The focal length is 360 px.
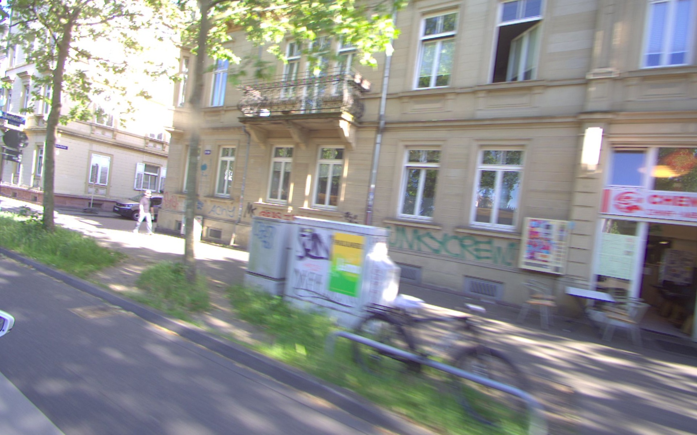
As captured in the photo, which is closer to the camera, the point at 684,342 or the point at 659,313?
the point at 684,342

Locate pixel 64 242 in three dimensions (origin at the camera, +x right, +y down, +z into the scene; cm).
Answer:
(-637, 32, 797)

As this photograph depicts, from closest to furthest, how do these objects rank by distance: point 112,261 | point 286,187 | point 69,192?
point 112,261, point 286,187, point 69,192

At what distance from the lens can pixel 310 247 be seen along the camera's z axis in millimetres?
5467

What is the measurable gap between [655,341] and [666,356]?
3.74 feet

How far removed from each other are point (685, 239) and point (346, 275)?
450 inches

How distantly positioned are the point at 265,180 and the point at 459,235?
6.90m

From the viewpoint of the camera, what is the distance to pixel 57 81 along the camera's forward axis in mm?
9058

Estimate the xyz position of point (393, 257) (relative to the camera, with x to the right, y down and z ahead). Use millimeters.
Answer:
(1191, 802, 9746)

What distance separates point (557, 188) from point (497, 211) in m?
1.36

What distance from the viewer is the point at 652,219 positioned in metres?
7.02

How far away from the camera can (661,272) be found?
1094cm

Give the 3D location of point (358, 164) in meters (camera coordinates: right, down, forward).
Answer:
(0.25, -1.76, 10.48)

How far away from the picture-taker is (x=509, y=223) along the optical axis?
862cm

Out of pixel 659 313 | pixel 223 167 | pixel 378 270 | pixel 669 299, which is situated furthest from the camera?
pixel 223 167

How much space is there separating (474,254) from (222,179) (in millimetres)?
10335

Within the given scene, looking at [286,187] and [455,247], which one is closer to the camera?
[455,247]

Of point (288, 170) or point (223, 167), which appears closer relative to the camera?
point (288, 170)

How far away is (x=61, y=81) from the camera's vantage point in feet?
30.0

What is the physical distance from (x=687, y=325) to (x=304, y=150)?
10507mm

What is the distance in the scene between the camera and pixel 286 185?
1347 centimetres

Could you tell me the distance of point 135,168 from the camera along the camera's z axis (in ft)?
84.9

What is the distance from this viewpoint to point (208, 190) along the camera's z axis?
14.1 metres
